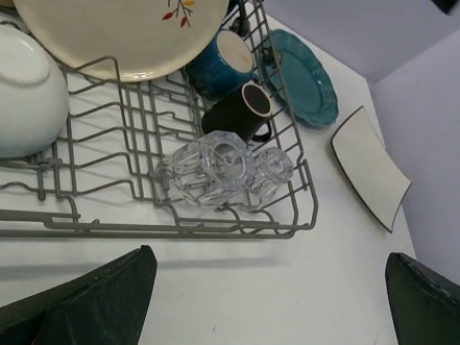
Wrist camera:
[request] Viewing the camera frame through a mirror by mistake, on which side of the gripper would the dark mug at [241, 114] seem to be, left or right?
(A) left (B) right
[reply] B
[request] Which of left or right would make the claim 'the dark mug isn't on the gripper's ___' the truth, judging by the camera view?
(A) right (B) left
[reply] A
